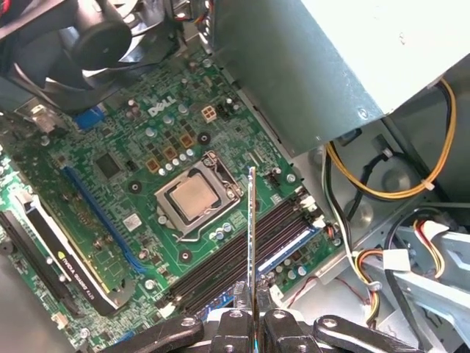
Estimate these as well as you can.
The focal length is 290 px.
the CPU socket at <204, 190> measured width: 1.9 inches
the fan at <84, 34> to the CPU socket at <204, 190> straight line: 5.8 inches
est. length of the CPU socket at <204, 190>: 2.7 inches
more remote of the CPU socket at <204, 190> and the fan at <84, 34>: the CPU socket
